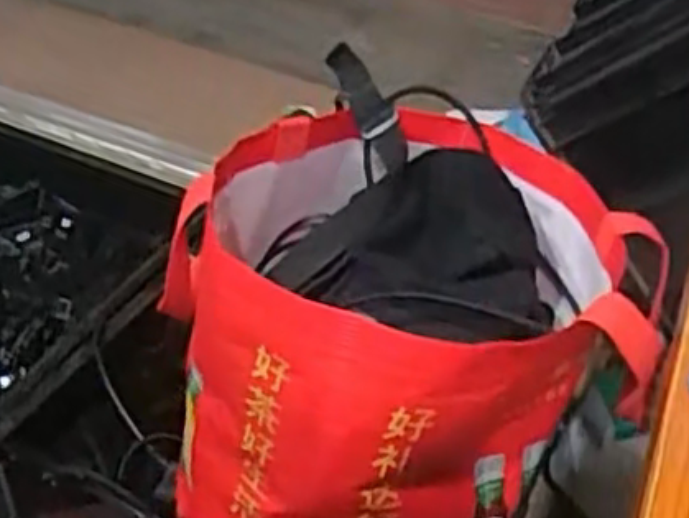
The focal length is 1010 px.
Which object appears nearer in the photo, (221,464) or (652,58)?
(221,464)

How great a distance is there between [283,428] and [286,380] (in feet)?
0.12

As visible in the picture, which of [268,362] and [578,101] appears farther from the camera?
[578,101]

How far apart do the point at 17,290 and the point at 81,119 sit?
2.656ft

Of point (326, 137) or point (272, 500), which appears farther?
point (326, 137)

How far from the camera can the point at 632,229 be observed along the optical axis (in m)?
0.71

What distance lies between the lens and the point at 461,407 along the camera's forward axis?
2.010 ft

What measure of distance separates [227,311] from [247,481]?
129mm

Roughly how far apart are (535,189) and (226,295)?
0.928 feet

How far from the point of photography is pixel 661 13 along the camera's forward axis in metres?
1.02

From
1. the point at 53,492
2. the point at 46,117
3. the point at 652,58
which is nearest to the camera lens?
the point at 53,492

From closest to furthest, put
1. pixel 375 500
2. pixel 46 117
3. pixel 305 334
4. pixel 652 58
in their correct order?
pixel 305 334
pixel 375 500
pixel 652 58
pixel 46 117

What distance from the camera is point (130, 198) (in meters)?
1.20

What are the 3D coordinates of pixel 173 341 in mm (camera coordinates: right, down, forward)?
(-171, 82, 1003)

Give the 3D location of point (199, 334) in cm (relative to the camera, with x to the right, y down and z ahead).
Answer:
(-10.0, 5.2, 69.4)

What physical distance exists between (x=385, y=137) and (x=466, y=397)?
0.23m

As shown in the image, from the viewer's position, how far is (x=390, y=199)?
762 millimetres

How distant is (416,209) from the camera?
74.6cm

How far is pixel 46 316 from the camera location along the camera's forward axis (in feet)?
3.34

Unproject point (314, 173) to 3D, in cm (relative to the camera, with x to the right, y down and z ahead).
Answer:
(-2.3, -6.6, 79.2)

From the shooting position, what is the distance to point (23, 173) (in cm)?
121.6

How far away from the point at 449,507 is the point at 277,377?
16.4 centimetres

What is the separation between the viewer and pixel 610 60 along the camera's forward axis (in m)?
1.04
